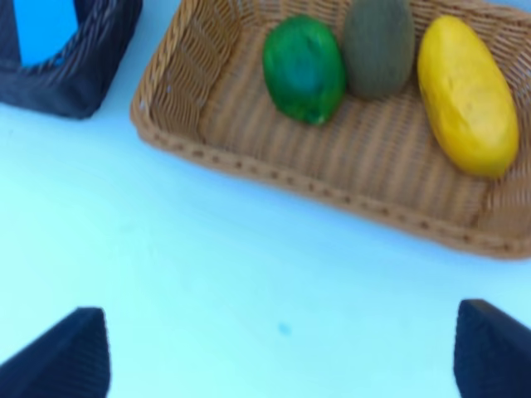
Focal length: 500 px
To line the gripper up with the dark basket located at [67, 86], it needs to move 0.142 m left.
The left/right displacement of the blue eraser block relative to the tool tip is 0.175 m left.
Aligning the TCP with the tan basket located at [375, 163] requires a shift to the right.
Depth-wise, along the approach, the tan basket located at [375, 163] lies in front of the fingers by 0.301 m.
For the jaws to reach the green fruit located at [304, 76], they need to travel 0.035 m right, 0.012 m up and 0.295 m forward.
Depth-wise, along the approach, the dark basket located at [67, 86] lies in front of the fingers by 0.287 m.
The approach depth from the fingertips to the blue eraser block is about 0.354 m.
